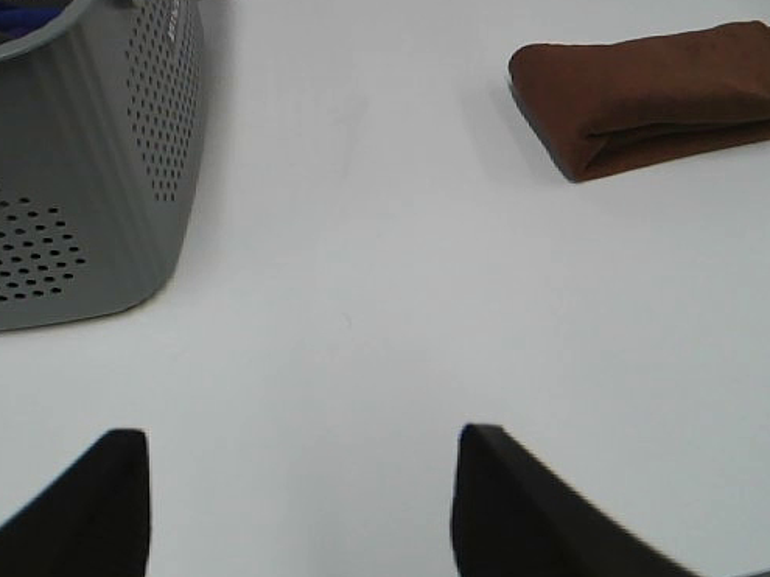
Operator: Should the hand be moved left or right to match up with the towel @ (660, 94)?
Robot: Right.
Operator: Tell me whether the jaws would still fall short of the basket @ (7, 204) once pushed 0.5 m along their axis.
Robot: No.
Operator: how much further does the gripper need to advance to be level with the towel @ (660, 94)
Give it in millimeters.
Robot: 377 mm.
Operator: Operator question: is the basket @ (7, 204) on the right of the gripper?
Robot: No.
